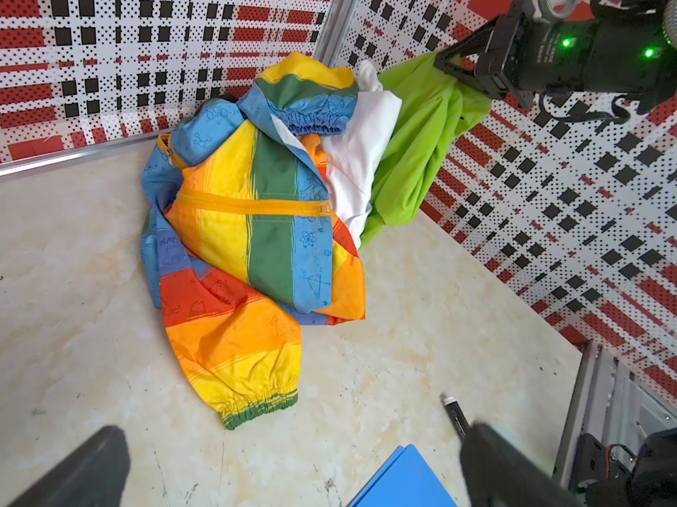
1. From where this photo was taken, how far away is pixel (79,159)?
46.1 centimetres
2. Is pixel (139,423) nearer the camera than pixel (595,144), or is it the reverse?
pixel (139,423)
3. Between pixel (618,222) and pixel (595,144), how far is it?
12.3 centimetres
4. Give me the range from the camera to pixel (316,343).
44.5 centimetres
